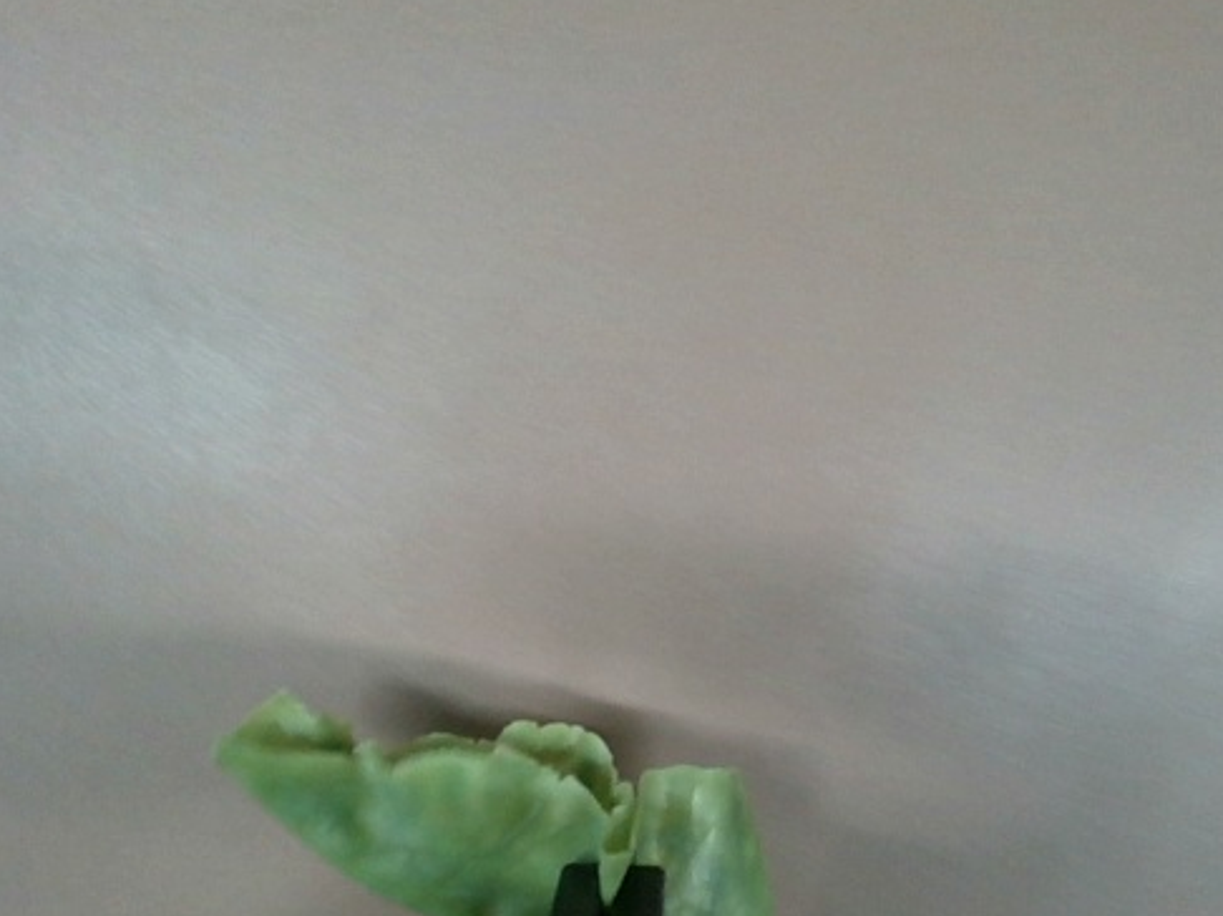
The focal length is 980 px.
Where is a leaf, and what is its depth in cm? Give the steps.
Location: (461, 811)
Edges: (219, 745), (773, 904)
Size in the image = √((773 - 219)² + (904 - 745)²) = 576 px
Physical size ≈ 9.9 cm
Depth = focal length × physical size / size in the image = 980 × 9.9 / 576 = 16.8 cm
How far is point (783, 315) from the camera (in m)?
0.216
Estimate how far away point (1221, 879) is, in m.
0.239
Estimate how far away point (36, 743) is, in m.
0.208
